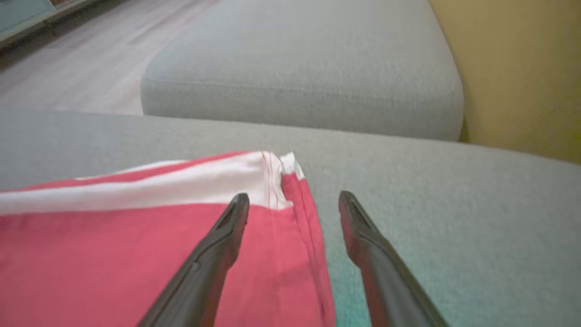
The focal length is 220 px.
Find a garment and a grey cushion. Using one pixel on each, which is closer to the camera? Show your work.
Garment: at (146, 202), depth: about 14.7 cm
Grey cushion: at (323, 64), depth: about 32.4 cm
Comparison: 14.7 < 32.4
Closer: garment
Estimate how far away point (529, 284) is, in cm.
11.6
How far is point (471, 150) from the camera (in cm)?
19.7
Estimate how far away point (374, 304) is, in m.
0.068
